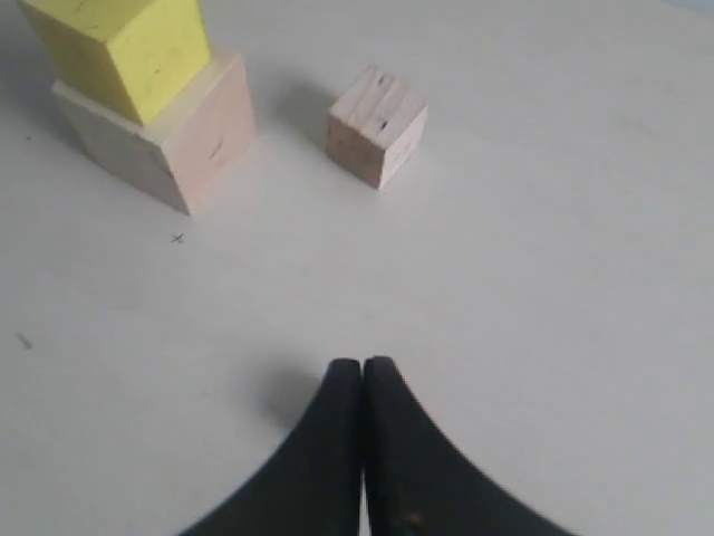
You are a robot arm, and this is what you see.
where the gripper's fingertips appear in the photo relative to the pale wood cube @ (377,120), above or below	Below
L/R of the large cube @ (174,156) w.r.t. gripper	Left
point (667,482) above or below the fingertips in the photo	Below
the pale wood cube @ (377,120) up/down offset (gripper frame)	Up by 26 mm
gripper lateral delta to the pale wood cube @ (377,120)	Right by 16 mm
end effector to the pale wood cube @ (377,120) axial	259 mm
